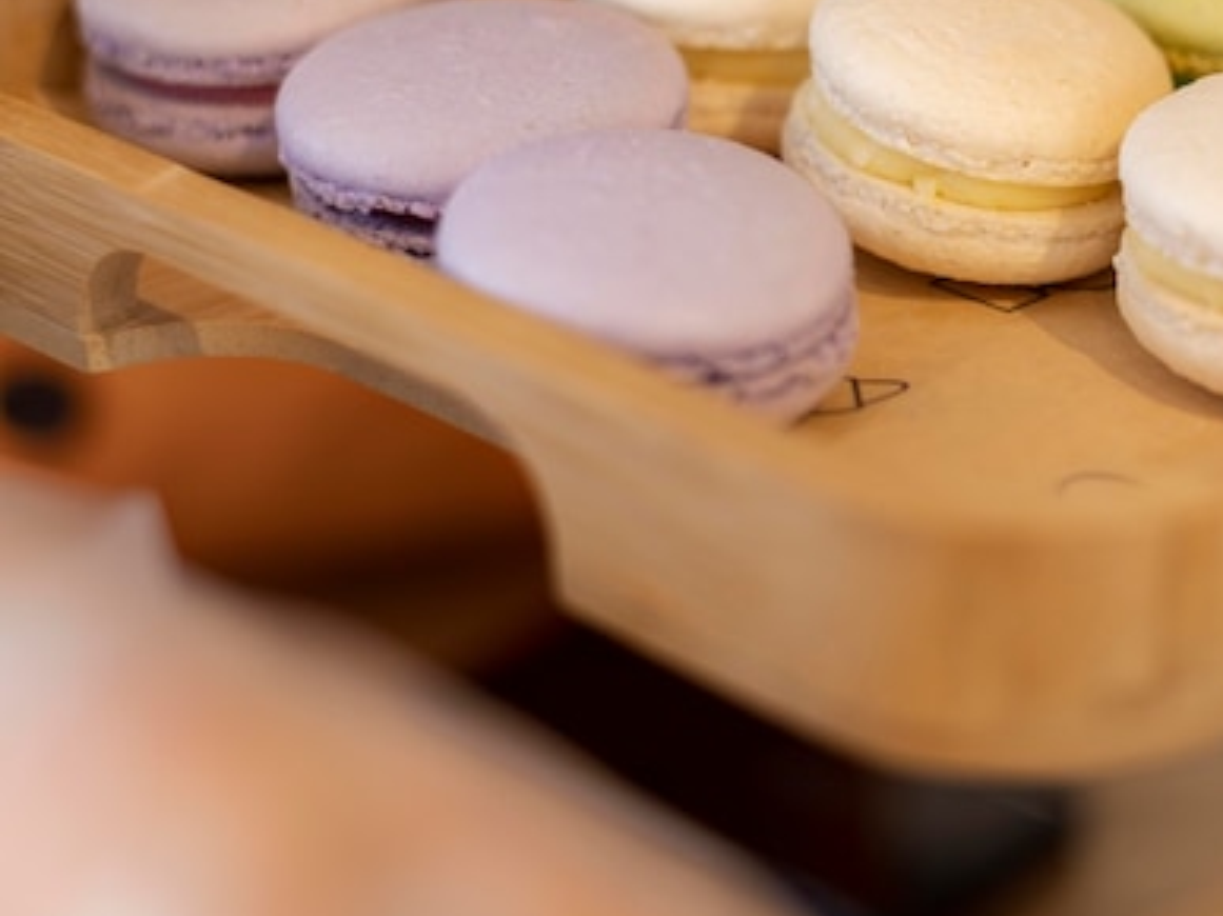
Before I go further, how long is the macaron at (668, 257)? Use metres. 0.044 m
Measure longest side of the stacked macaron at (459, 102). Use metres. 0.045 m
